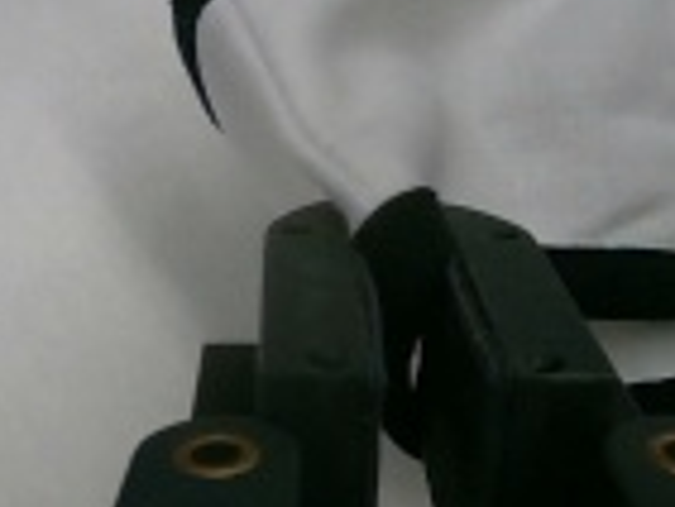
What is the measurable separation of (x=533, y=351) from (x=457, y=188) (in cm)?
5.8

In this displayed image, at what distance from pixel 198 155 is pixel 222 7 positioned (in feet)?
0.07

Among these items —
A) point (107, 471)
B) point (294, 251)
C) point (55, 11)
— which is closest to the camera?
point (294, 251)

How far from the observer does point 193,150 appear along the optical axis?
0.14m

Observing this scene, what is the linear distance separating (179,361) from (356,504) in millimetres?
61

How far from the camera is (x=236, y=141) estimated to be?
0.438ft

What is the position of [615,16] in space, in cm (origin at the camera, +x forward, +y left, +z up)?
(15.2, -4.0, 3.5)

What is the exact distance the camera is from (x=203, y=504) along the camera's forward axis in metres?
0.06

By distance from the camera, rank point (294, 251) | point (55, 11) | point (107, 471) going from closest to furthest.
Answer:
point (294, 251)
point (107, 471)
point (55, 11)

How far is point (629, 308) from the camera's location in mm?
127

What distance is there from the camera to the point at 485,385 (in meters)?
0.08

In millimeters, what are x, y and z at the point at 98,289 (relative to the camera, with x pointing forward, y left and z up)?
(133, 31, -5)

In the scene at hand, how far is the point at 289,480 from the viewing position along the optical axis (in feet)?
0.21

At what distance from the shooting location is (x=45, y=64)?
0.14m

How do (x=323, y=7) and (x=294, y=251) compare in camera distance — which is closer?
(x=294, y=251)

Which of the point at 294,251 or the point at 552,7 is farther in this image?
the point at 552,7

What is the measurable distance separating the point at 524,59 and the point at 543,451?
0.271 ft

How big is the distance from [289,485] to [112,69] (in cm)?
9.7

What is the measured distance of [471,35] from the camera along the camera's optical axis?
0.482 feet

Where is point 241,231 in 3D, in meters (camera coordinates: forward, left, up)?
(0.129, 0.012, 0.003)

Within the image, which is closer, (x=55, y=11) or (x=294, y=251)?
(x=294, y=251)

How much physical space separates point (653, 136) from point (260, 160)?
0.05 m

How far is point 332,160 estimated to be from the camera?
125mm
